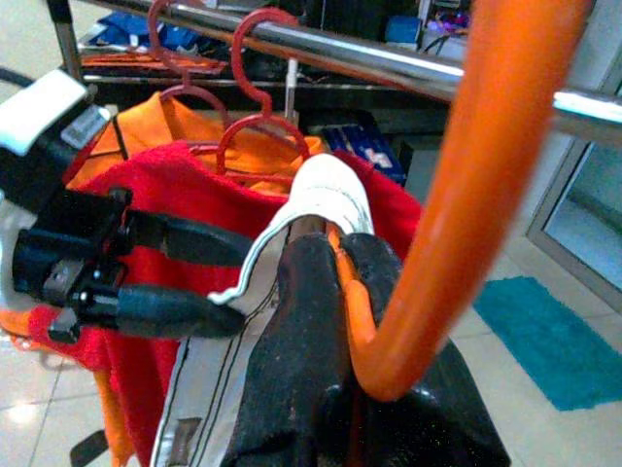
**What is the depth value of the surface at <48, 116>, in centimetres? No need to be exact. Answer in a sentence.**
The surface at <48, 116> has a depth from the camera of 15 cm.

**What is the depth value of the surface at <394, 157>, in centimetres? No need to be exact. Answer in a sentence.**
The surface at <394, 157> has a depth from the camera of 112 cm.

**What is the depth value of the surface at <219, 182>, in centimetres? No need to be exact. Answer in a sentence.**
The surface at <219, 182> has a depth from the camera of 30 cm.

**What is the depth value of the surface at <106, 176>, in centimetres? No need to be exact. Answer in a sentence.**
The surface at <106, 176> has a depth from the camera of 33 cm.

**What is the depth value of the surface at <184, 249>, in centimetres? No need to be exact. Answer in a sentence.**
The surface at <184, 249> has a depth from the camera of 24 cm.

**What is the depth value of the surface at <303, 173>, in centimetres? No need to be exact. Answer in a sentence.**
The surface at <303, 173> has a depth from the camera of 16 cm.

